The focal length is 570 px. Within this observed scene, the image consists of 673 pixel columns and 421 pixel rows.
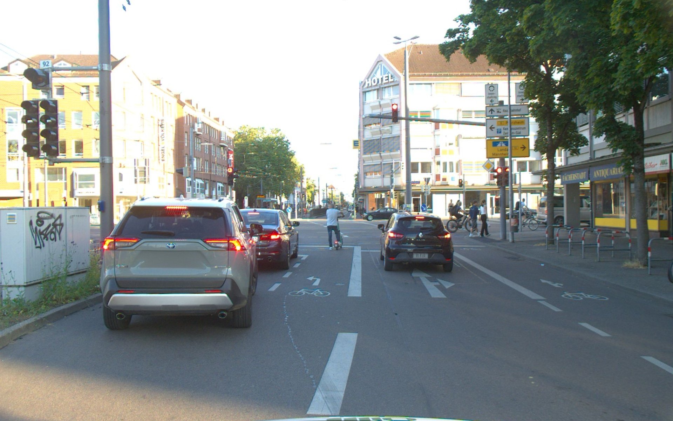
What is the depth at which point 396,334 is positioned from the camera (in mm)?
7266

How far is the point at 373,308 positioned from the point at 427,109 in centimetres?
6251

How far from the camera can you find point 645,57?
10227 millimetres

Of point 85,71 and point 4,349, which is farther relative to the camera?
point 85,71

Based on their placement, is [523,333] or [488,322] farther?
[488,322]

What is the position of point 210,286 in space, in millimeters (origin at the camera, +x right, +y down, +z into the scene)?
(-1531, 874, 6579)

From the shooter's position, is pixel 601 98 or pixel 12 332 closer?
pixel 12 332

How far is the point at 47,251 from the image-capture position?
869 cm

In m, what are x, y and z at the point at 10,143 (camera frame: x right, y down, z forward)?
(-39.32, -7.16, 67.19)

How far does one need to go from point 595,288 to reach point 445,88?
60.1 m

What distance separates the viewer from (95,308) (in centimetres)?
893

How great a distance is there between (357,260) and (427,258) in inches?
149

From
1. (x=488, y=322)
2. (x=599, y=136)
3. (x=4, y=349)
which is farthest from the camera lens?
(x=599, y=136)

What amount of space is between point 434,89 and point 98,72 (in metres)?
60.9

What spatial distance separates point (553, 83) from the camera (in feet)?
71.8

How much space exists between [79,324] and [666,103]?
2106 cm

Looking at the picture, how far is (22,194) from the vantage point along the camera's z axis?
56.3m

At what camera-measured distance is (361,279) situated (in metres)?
12.7

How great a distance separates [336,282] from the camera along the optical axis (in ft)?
40.3

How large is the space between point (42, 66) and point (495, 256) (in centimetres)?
1374

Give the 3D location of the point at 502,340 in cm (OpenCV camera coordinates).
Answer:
(198, 157, 697)

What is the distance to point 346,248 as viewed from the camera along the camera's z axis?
2147 centimetres

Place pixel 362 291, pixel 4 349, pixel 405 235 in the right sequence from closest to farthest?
pixel 4 349, pixel 362 291, pixel 405 235
